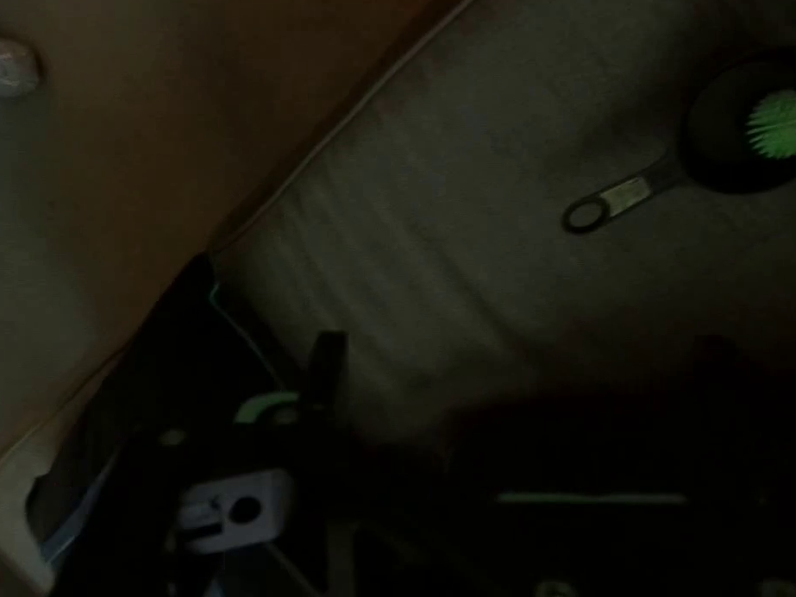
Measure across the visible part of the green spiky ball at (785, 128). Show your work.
Physical size ≈ 3.9 cm
Edge pixels: (785, 90), (785, 158)
Apparent size = 158 - 90 = 68 px
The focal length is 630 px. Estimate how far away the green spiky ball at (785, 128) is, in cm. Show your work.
Distance from the camera = focal length · physical size / apparent size = 630 · 3.9 / 68 = 36.1 cm
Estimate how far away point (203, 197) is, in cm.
113.5
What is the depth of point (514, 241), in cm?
48.3
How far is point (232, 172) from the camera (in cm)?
109.2
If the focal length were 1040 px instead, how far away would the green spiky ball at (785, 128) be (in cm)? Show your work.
Distance from the camera = focal length · physical size / apparent size = 1040 · 3.9 / 68 = 59.6 cm
